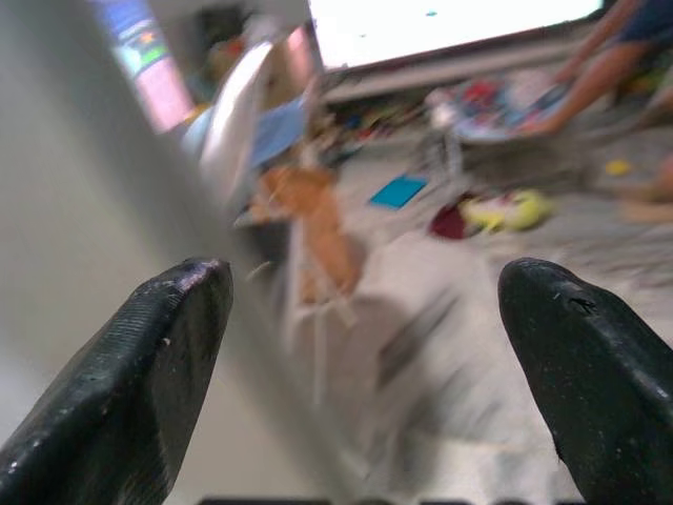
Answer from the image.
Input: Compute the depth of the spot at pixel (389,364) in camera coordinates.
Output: It's 992 mm away.
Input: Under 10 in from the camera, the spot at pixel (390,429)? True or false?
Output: False
